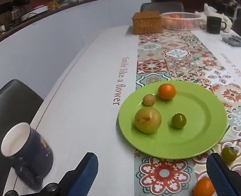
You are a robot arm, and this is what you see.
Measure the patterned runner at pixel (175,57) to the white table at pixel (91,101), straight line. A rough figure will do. about 340 mm
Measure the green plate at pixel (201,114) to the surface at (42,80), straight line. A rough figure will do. about 1196 mm
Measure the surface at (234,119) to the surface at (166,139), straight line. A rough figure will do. about 162 mm
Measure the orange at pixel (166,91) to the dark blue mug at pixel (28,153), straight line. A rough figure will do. about 299 mm
